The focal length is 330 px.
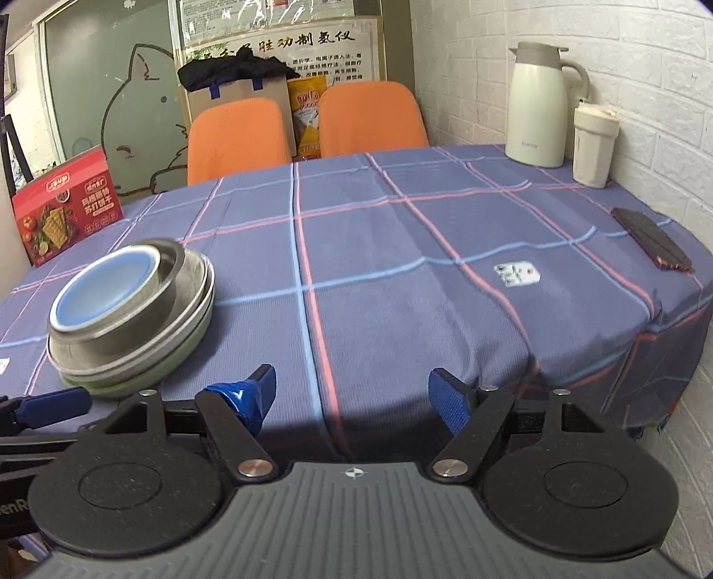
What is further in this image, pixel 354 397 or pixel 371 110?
pixel 371 110

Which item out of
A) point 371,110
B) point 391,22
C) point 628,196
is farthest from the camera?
point 391,22

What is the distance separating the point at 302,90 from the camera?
1220 mm

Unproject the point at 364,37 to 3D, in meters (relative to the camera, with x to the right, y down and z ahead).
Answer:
(0.034, -1.121, 1.161)

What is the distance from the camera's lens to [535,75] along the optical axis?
455 millimetres

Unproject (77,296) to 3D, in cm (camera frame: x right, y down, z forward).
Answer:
(-25.0, 0.5, 22.0)

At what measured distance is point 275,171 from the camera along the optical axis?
0.604 meters

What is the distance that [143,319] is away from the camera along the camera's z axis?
192mm

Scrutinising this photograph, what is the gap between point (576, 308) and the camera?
23.5 centimetres

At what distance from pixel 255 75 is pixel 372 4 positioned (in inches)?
24.86

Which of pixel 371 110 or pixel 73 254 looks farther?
pixel 371 110

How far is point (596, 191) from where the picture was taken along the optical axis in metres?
0.445

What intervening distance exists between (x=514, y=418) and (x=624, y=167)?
0.620m

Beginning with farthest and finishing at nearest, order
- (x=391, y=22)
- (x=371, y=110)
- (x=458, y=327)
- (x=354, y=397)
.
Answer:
(x=391, y=22) > (x=371, y=110) > (x=458, y=327) > (x=354, y=397)

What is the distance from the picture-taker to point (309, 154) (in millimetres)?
1309

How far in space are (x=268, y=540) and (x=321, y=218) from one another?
390 millimetres

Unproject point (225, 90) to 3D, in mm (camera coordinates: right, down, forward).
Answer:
(-515, -783, 1057)

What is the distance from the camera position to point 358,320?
252 millimetres

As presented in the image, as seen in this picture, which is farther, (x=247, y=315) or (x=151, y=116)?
(x=151, y=116)

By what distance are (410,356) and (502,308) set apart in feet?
0.275

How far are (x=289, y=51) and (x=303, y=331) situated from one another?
4.694 ft

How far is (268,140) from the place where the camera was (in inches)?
36.99

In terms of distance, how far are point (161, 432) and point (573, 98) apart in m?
0.765
